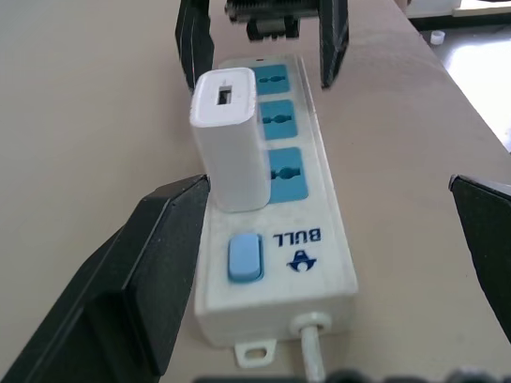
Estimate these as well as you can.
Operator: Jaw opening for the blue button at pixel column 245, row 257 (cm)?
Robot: Roughly 1.3 centimeters
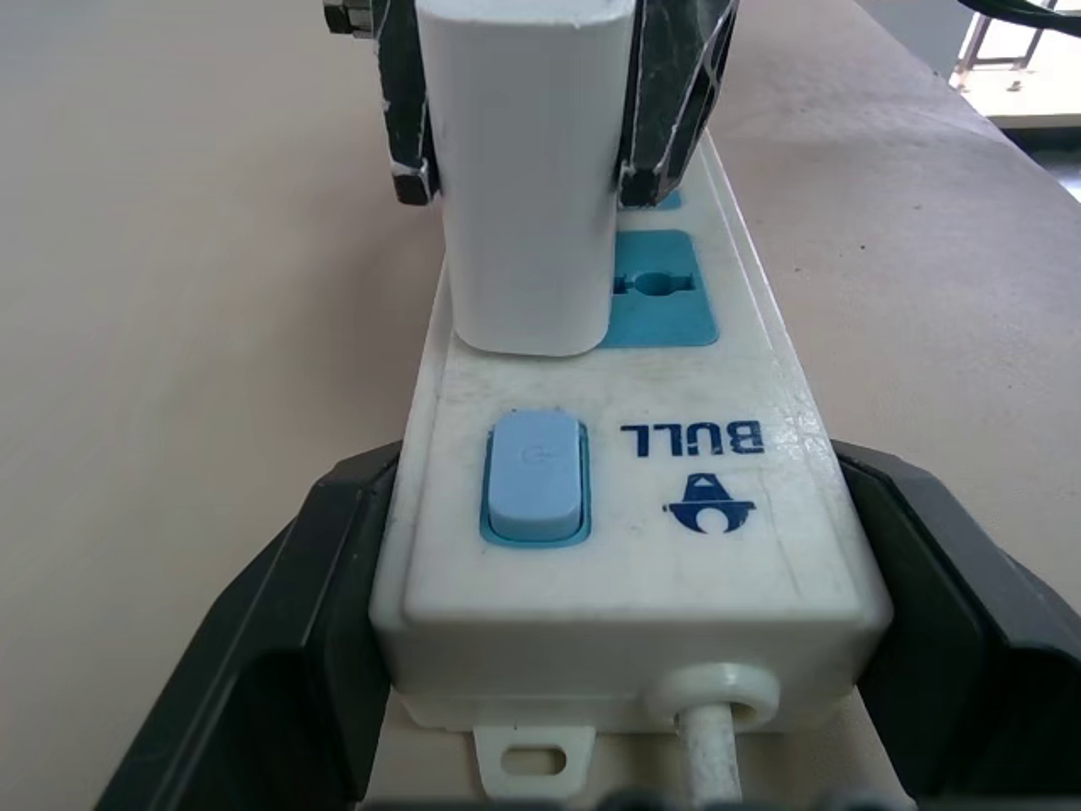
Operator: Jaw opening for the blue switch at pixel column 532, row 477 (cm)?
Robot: Roughly 1.2 centimeters
